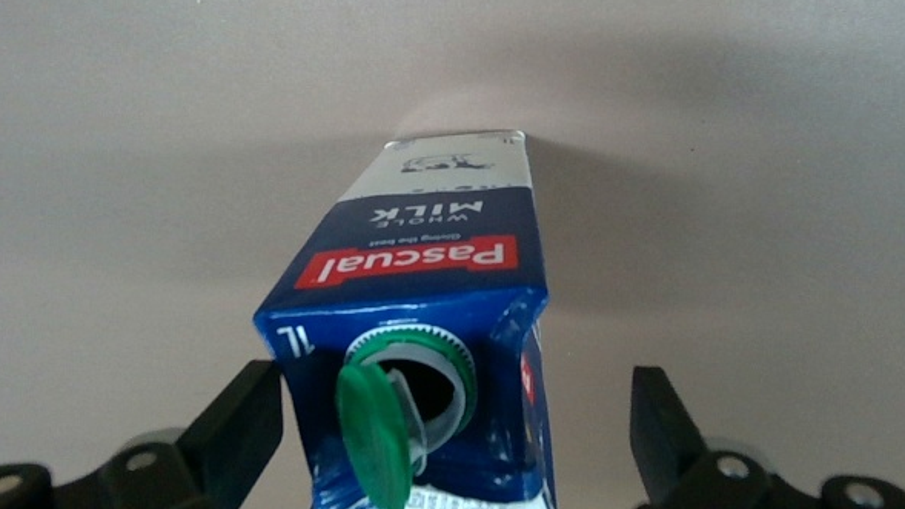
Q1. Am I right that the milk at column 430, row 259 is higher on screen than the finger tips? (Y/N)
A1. Y

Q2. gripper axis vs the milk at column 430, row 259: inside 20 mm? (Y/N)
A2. N

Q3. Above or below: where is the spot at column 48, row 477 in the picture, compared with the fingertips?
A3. below

